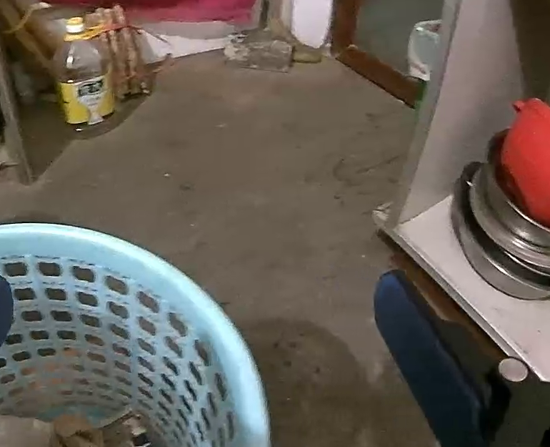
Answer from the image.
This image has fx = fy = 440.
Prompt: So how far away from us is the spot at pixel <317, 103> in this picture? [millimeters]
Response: 1405

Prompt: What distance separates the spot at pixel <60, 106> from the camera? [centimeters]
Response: 119.2

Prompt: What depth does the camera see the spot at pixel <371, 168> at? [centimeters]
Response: 118.8

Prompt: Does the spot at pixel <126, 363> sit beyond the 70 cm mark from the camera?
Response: No

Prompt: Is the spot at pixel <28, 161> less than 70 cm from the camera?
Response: No

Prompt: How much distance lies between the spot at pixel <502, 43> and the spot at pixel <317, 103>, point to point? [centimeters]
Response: 80.5

